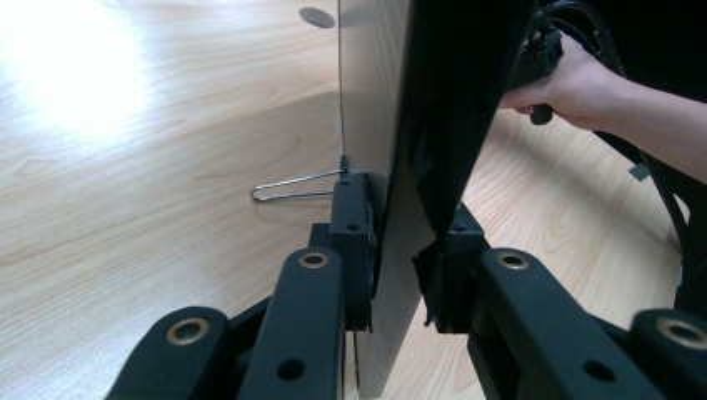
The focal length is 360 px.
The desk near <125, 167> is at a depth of 24.9 cm.
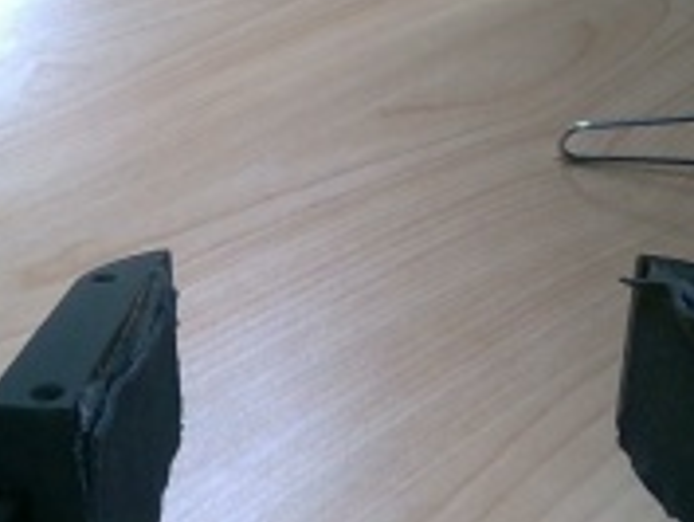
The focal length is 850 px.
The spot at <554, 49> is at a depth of 29.5 cm.
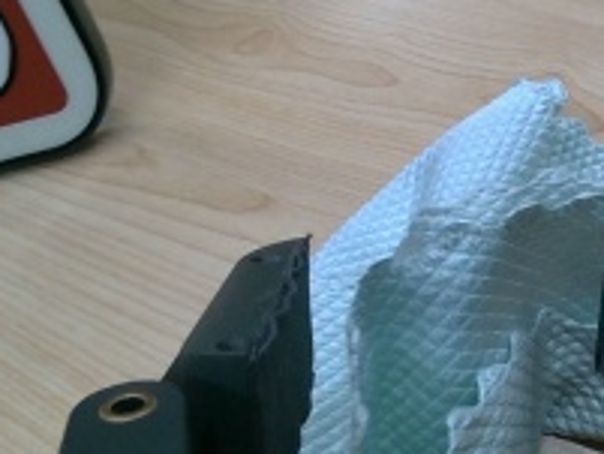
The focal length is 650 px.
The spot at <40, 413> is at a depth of 17.5 cm.
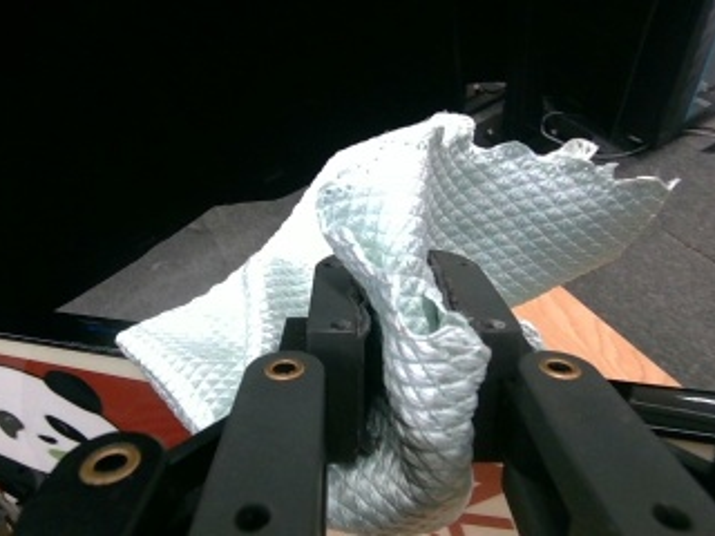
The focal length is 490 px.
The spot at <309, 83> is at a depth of 118.7 cm.
